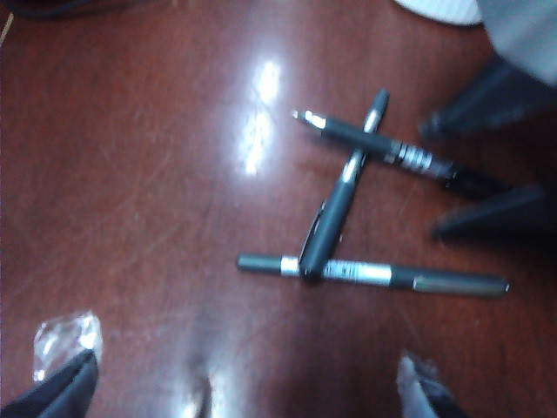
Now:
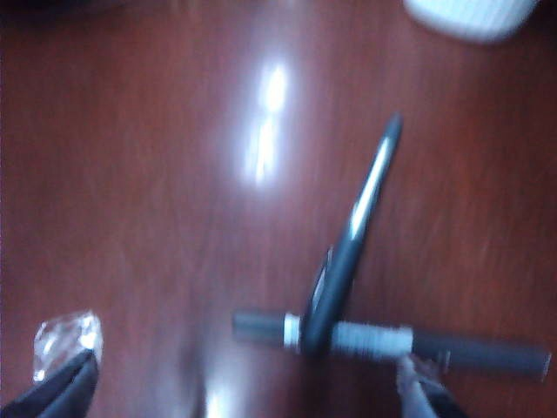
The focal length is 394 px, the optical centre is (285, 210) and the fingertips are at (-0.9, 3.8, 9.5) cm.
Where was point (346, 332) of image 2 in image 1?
[338, 264]
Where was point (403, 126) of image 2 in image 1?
[388, 100]
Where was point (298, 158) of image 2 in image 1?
[292, 133]
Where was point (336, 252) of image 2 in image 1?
[330, 199]
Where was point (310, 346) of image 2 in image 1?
[307, 268]
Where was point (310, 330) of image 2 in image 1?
[307, 257]
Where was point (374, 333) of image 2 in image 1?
[361, 264]
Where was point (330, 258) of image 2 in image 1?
[324, 206]
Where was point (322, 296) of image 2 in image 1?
[318, 233]
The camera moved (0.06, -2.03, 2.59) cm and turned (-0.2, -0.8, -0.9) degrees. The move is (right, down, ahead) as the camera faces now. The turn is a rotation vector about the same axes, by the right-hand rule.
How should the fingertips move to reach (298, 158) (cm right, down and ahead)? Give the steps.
Match in image 1: (292, 133)
Lens distortion: small
With the camera's turn undone = (292, 133) rotated by (0.2, 0.8, 0.9) degrees = (299, 132)
Parallax in y = 132 - 158 = -26 px
Pixels from centre = 132 - 210 = -78 px
Depth = (focal length · move down - pixels from centre · move ahead) / parallax = (394 · (-2.03) - (-78) · 2.59) / (-26) = (-799.82 - (-202.02)) / (-26) = -597.8 / (-26) = 23.0 cm
Right of the camera = (x - centre x) · depth / focal length = (298 - 285) · 23.0 / 394 = 0.8 cm
Down from the camera = (y - centre y) · depth / focal length = (158 - 210) · 23.0 / 394 = -3.0 cm
Offset = (right, down, depth) - fingertips = (0.8, -3.0, 23.0) - (-0.9, 3.8, 9.5) = (1.7, -6.8, 13.5) cm
Would the fingertips close on that exact spot? no
